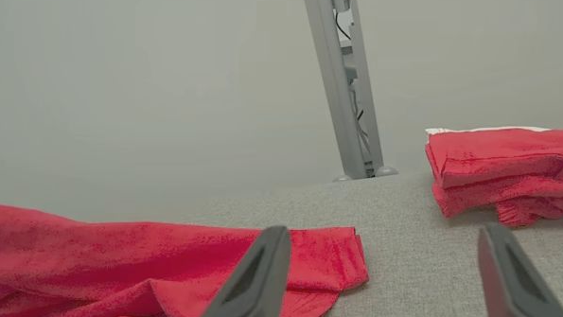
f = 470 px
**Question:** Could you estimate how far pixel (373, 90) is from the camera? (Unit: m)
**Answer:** 0.711 meters

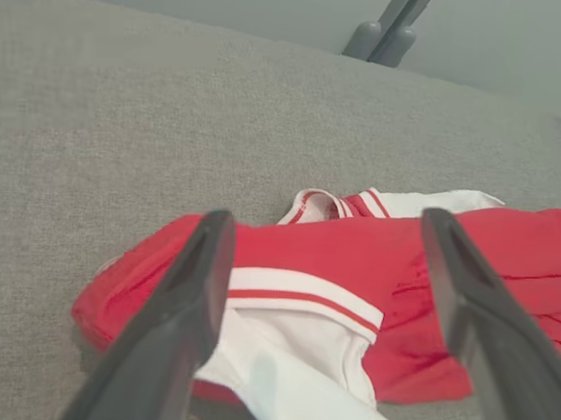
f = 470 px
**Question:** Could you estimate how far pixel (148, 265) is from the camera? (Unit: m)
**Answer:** 0.194 meters

